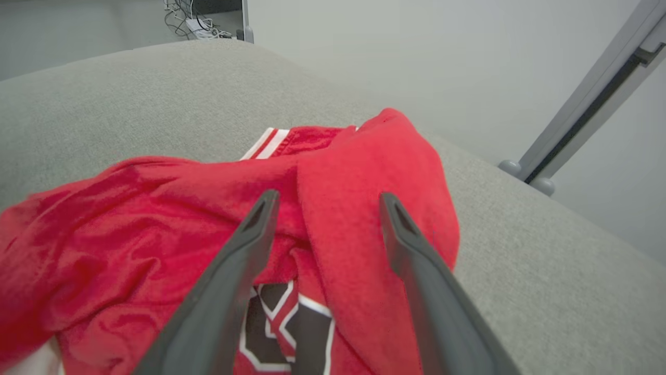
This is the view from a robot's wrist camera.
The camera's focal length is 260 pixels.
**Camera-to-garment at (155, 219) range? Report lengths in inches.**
5.2 inches

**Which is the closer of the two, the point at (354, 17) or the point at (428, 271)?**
The point at (428, 271)

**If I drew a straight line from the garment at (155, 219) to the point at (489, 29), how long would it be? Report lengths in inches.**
22.6 inches

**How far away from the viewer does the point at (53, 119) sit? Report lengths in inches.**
9.8 inches

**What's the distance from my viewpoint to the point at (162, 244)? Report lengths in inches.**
5.1 inches

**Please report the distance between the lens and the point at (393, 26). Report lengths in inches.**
22.3 inches

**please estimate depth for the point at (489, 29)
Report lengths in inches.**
17.5 inches

